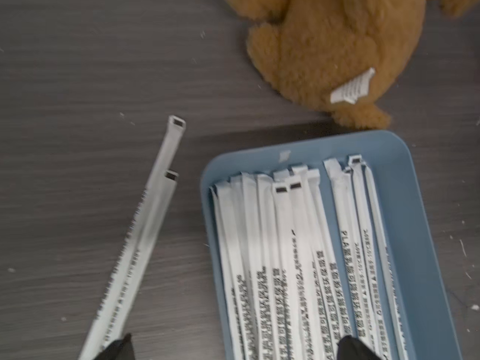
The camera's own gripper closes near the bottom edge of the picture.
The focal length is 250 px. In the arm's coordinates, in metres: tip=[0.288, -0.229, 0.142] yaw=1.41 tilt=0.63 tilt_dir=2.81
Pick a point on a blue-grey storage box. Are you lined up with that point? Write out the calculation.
Blue-grey storage box: pixel (434, 350)
Spot straight below the gripper: (211, 298)
Offset right in the image ≈ 0.187 m
Offset up in the image ≈ -0.040 m
Image right, in the arm's axes = (cos(yaw), sin(yaw)) = (cos(1.41), sin(1.41)) = (0.160, 0.987)
Image up, in the arm's axes = (-sin(yaw), cos(yaw)) = (-0.987, 0.160)
Move = offset right × image right + offset up × image up = 0.187 × (0.160, 0.987) + (-0.040) × (-0.987, 0.160) = (0.069, 0.178) m
New position = tip + move = (0.288, -0.229) + (0.069, 0.178) = (0.357, -0.051) m
Distance to move = √(0.069² + 0.178²) = 0.191 m
Lined up (within 0.02 m)? 0.191 ≥ 0.02, so no
